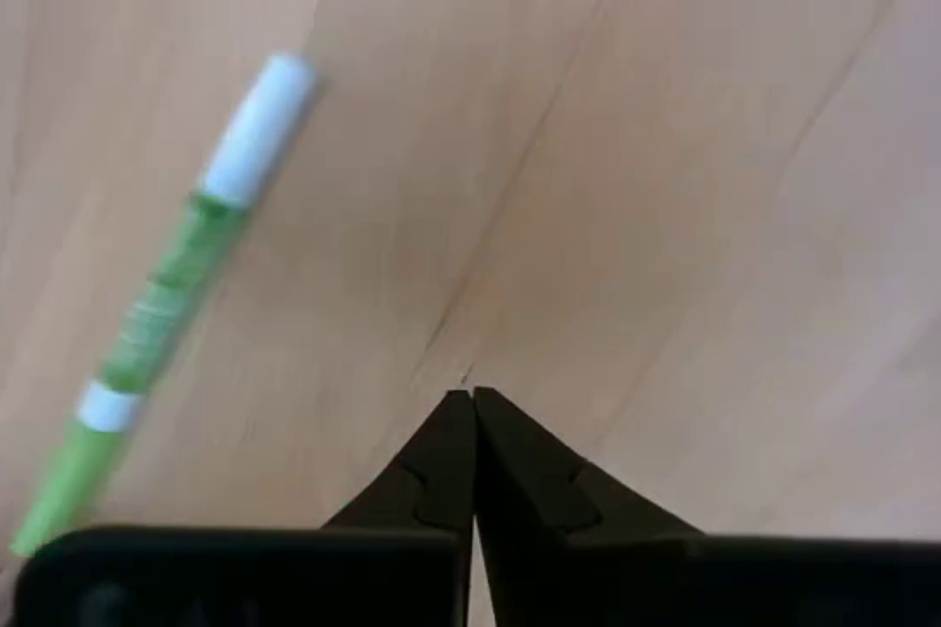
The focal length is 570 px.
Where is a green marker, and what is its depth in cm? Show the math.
Location: (162, 300)
Endpoints: (140, 296), (189, 323)
Apparent span = sqrt((189 - 140)^2 + (323 - 296)^2) = 56 px
Actual span: about 1.2 cm
Depth = focal length * actual span / apparent span = 570 * 1.2 / 56 = 12.2 cm
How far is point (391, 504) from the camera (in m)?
0.063
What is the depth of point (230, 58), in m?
0.105
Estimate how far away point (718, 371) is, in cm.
12.2
